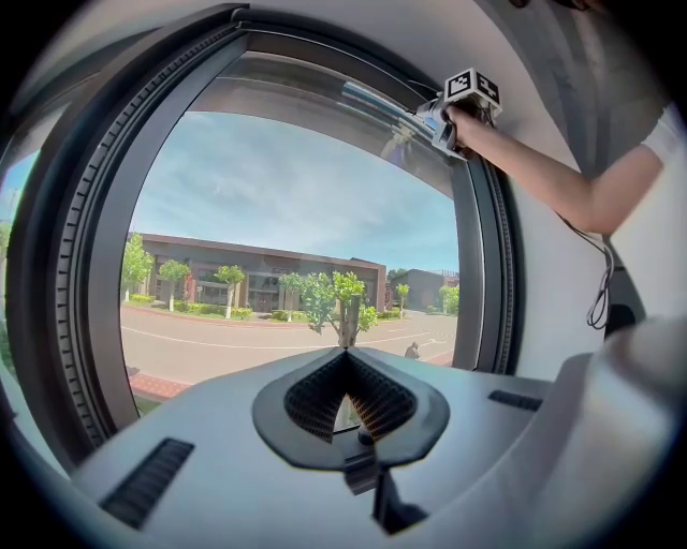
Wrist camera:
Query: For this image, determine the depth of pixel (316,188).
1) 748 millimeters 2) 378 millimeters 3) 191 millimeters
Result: 2
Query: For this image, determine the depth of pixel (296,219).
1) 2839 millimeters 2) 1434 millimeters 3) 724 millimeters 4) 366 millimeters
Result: 4
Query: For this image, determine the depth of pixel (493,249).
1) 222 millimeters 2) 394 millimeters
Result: 2
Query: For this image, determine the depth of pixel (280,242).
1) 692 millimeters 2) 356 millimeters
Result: 2
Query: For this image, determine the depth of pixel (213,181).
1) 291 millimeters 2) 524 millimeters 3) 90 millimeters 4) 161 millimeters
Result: 1
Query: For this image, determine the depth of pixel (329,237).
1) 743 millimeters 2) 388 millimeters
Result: 2
